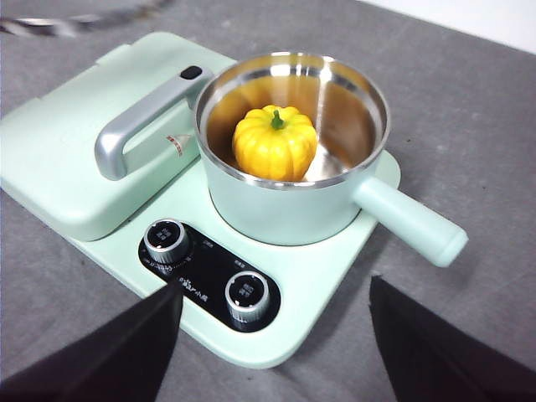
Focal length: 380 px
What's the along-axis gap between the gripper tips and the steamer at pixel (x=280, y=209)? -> About 158 mm.
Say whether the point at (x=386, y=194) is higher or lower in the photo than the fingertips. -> Higher.
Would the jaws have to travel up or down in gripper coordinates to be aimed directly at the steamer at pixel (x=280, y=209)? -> Down.
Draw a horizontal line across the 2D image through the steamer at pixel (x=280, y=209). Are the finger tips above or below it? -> Below.
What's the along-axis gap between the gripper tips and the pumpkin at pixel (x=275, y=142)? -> About 225 mm.
